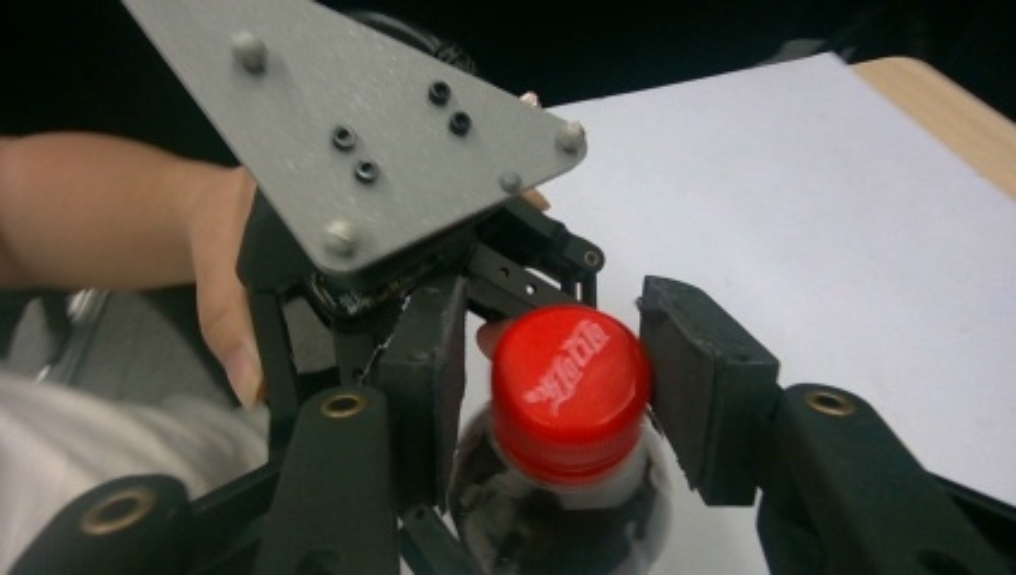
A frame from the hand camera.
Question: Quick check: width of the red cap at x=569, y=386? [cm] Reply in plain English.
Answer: The physical width of the red cap at x=569, y=386 comes out to 3.1 cm.

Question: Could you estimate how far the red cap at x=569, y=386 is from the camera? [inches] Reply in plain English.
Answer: The camera is separated from the red cap at x=569, y=386 by 3.9 in.

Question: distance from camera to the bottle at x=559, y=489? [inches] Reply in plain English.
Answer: The camera sees the bottle at x=559, y=489 at a depth of 4.3 in.

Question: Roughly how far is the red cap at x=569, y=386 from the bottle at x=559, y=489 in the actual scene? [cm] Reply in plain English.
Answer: The bottle at x=559, y=489 lies at a distance from the red cap at x=569, y=386 of about 2.5 cm.

